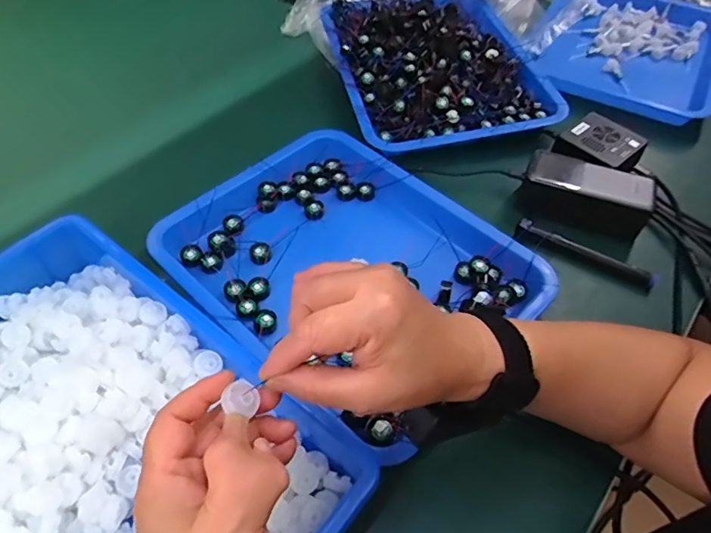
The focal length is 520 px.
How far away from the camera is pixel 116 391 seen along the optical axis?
1.226 ft

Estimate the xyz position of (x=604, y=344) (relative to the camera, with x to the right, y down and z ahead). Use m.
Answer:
(0.171, 0.054, 0.354)

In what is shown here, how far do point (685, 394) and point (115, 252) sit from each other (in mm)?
463

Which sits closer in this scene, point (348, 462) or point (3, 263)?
point (348, 462)

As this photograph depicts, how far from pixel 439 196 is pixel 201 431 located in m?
0.36

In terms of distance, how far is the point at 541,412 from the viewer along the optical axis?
1.219 ft

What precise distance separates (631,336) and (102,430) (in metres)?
0.38

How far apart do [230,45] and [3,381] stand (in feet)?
2.01

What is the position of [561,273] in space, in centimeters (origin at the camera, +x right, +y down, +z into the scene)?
(21.3, 0.7, 53.3)

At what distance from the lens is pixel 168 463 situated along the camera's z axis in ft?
0.83

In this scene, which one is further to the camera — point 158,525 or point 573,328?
point 573,328

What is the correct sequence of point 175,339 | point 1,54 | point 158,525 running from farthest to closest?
point 1,54 → point 175,339 → point 158,525

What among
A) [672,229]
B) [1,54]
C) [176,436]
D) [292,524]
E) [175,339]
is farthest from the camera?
[1,54]

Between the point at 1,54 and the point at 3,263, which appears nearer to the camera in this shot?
the point at 3,263

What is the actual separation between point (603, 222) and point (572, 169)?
0.07 metres

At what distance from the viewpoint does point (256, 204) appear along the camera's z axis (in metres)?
0.56

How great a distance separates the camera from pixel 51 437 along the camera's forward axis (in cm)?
35.6

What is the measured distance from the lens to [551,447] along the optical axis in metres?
0.41

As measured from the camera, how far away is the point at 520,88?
0.68m

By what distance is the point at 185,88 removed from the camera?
2.726 feet

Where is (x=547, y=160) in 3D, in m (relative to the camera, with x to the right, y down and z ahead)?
(0.211, -0.117, 0.567)

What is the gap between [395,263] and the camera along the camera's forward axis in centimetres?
51.3

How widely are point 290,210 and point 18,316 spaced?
27.2cm
